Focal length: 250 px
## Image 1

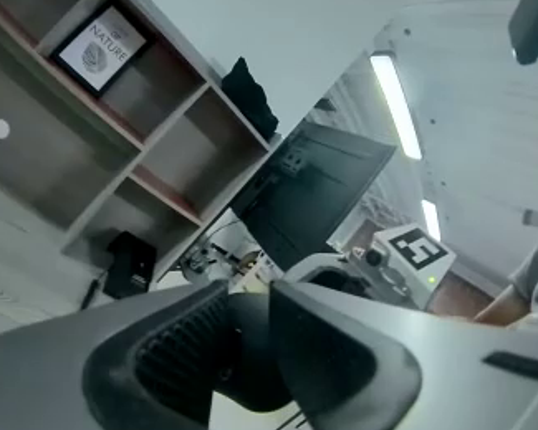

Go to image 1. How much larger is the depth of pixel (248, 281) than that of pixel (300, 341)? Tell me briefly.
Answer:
3.04 metres more distance.
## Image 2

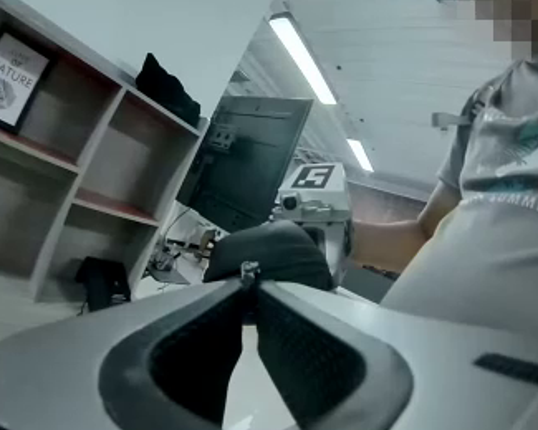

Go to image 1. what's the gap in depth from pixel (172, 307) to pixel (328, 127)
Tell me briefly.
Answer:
Pixel (328, 127) sits 1.21 metres further back.
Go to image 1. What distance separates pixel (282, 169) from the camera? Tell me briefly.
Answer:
Approximately 1.27 metres.
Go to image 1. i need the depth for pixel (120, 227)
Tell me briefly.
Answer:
The camera is 0.69 metres from pixel (120, 227).
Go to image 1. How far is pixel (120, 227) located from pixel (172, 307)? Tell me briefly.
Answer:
Roughly 0.74 metres in a straight line.
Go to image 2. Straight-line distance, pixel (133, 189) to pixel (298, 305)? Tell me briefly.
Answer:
Approximately 0.74 metres.
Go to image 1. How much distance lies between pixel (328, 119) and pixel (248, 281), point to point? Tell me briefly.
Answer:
Close to 2.41 metres.
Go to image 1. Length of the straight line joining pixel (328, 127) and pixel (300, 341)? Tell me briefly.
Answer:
Somewhere around 1.35 metres.
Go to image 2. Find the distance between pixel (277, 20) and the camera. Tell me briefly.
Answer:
Looks like 1.47 metres.
